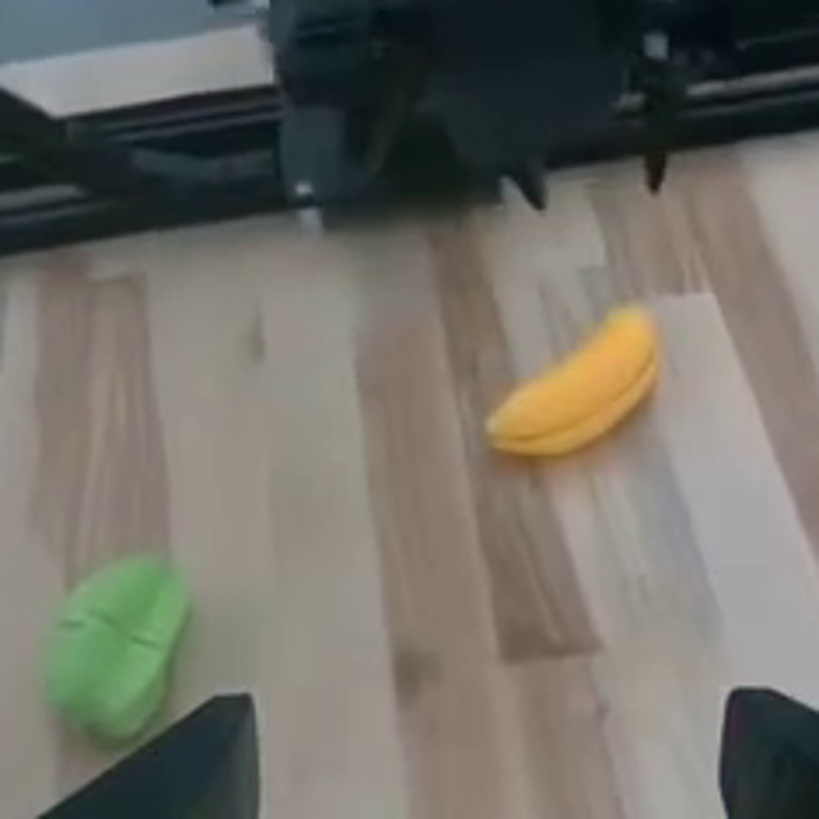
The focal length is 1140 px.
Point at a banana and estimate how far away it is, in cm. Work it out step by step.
Position in the image: (579, 397)
Edges: (509, 453), (655, 333)
Span in pixels = √((655 - 509)² + (453 - 333)²) = 189 px
True span ≈ 8.5 cm
Depth = focal length × true span / span in pixels = 1140 × 8.5 / 189 = 51.3 cm
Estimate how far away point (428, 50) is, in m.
0.338
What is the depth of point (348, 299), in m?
0.570
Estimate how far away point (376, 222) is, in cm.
60.1
